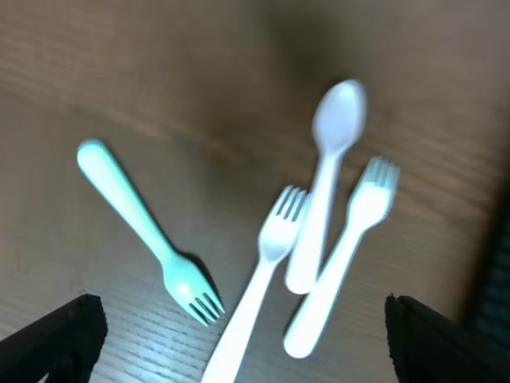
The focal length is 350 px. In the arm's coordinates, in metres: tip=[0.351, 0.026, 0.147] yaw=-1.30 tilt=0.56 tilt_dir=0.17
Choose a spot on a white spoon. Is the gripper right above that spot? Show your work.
White spoon: at (341, 107)
Spot straight below the gripper: (224, 259)
Error right in the image ≈ 0.084 m
Error up in the image ≈ 0.112 m
Image right, in the arm's axes = (cos(yaw), sin(yaw)) = (cos(-1.30), sin(-1.30)) = (0.267, -0.964)
Image up, in the arm's axes = (-sin(yaw), cos(yaw)) = (0.964, 0.267)
Move = error right · image right + error up · image up = 0.084 · (0.267, -0.964) + 0.112 · (0.964, 0.267) = (0.130, -0.051) m
Target = tip + move = (0.351, 0.026) + (0.130, -0.051) = (0.481, -0.025) m
Distance to move = √(0.130² + (-0.051)²) = 0.140 m
Lined up (within 0.02 m)? 0.140 ≥ 0.02, so no
